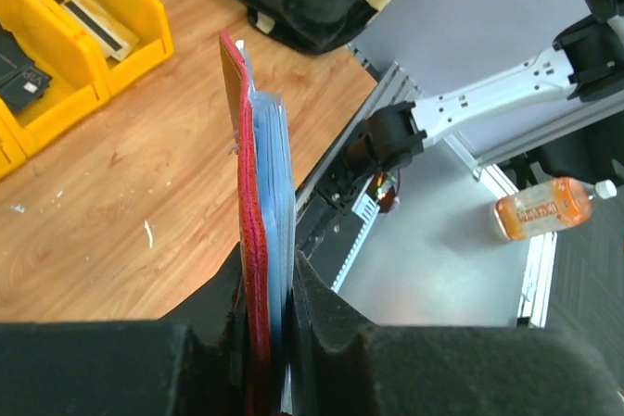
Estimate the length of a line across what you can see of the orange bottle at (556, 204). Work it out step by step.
True span ≈ 9.6 cm
Edge pixels: (550, 181), (563, 229)
Span in the image = √((563 - 550)² + (229 - 181)²) = 50 px
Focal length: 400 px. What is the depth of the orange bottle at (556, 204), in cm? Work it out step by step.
Depth = focal length · true span / span in the image = 400 · 9.6 / 50 = 76.8 cm
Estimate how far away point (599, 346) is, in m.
2.495
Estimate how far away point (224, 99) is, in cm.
59.8
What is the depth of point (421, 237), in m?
0.720
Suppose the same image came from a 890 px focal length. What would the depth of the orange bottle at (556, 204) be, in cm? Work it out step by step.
Depth = focal length · true span / span in the image = 890 · 9.6 / 50 = 170.9 cm
